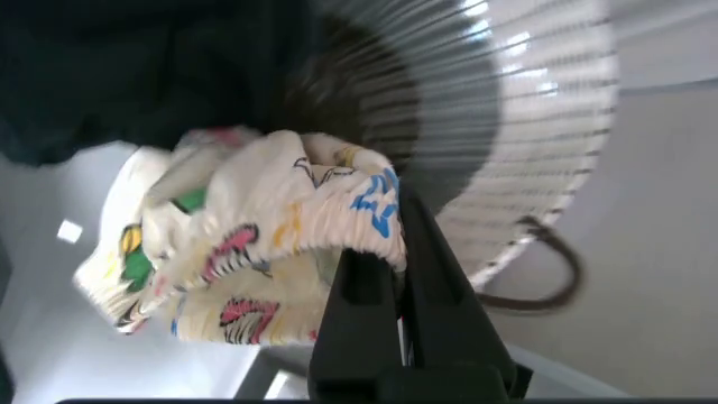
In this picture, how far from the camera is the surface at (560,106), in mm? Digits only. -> 481
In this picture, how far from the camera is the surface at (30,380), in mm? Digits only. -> 506
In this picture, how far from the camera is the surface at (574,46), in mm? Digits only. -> 440
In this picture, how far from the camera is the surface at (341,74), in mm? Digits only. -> 656
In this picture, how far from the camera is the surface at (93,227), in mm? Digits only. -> 528
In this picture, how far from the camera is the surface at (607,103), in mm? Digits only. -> 442
